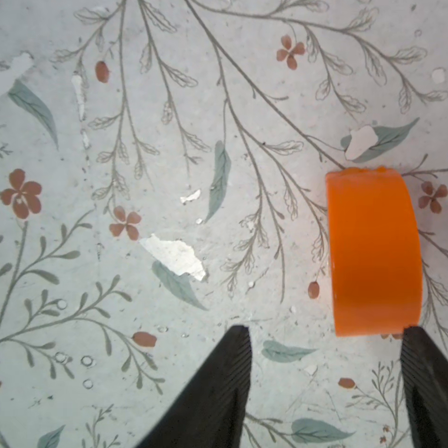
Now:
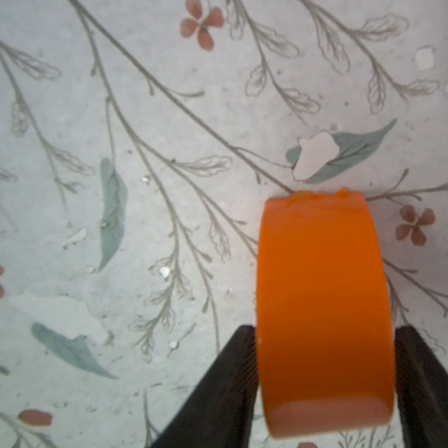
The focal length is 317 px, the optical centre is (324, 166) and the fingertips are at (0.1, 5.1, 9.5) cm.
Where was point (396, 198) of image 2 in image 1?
[418, 176]
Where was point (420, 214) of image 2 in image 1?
[436, 188]
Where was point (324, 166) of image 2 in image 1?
[367, 150]
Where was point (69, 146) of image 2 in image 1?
[197, 131]
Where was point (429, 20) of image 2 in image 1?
[441, 50]
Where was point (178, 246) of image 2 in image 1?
[261, 206]
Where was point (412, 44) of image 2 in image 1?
[429, 66]
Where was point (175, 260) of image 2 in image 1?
[258, 216]
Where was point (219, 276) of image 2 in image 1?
[288, 230]
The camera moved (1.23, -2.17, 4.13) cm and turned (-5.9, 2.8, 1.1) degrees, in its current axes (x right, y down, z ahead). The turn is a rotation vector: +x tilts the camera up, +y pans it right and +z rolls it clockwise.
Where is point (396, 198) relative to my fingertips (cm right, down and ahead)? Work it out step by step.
Same point in image 1: (418, 176)
Lens distortion: small
Corrected for the turn = (418, 176) rotated by (5.9, -2.8, -1.1) degrees = (401, 142)
Disparity in y = 142 - 198 = -56 px
Pixels from centre = 142 - 166 = -24 px
Depth = (focal length * move down - pixels from centre * move ahead) / disparity = (317 * (-2.17) - (-24) * 4.13) / (-56) = (-687.89 - (-99.12)) / (-56) = -588.77 / (-56) = 10.5 cm
Right of the camera = (x - centre x) * depth / focal length = (396 - 324) * 10.5 / 317 = 2.4 cm
Down from the camera = (y - centre y) * depth / focal length = (198 - 166) * 10.5 / 317 = 1.1 cm
From the fingertips = (right, down, depth) - fingertips = (2.4, 1.1, 10.5) - (0.1, 5.1, 9.5) = (2.3, -4.0, 1.0) cm
If I closed now, would that point be between the fingertips? no
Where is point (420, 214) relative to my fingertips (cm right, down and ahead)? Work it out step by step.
Same point in image 1: (436, 188)
Lens distortion: small
Corrected for the turn = (436, 188) rotated by (5.9, -2.8, -1.1) degrees = (419, 153)
Disparity in y = 153 - 214 = -61 px
Pixels from centre = 153 - 166 = -13 px
Depth = (focal length * move down - pixels from centre * move ahead) / disparity = (317 * (-2.17) - (-13) * 4.13) / (-61) = (-687.89 - (-53.69)) / (-61) = -634.2 / (-61) = 10.4 cm
Right of the camera = (x - centre x) * depth / focal length = (420 - 324) * 10.4 / 317 = 3.1 cm
Down from the camera = (y - centre y) * depth / focal length = (214 - 166) * 10.4 / 317 = 1.6 cm
From the fingertips = (right, down, depth) - fingertips = (3.1, 1.6, 10.4) - (0.1, 5.1, 9.5) = (3.0, -3.5, 0.9) cm
If I closed now, would that point be between the fingertips? no
